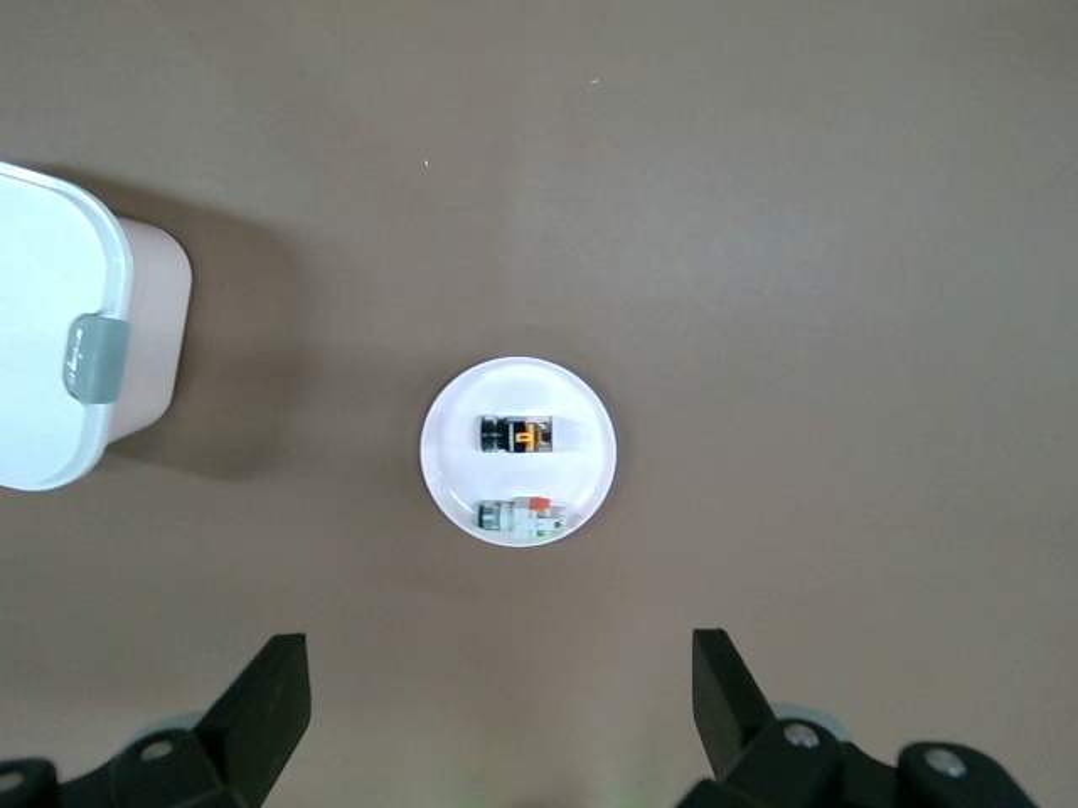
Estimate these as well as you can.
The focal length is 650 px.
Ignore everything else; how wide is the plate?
18.4 cm
